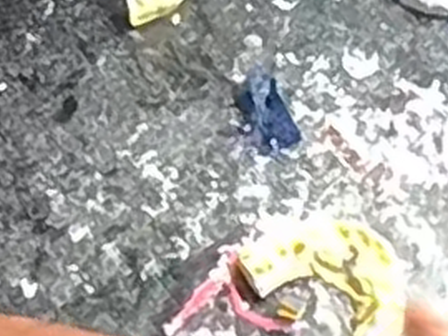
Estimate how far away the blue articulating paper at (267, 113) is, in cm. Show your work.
Edges: (249, 76), (284, 151)
Actual size ~ 3.6 cm
Size in pixels = sqrt((284 - 249)**2 + (151 - 76)**2) = 83 px
Focal length ~ 930 px
Distance = focal length * actual size / size in pixels = 930 * 3.6 / 83 = 40.3 cm
